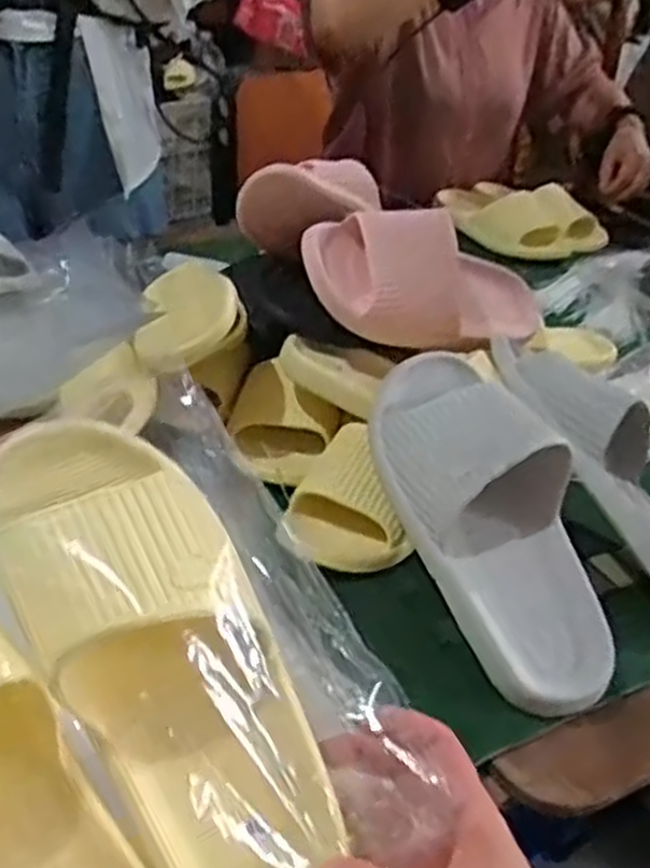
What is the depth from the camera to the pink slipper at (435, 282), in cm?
73.1
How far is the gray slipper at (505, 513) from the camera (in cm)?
59.0
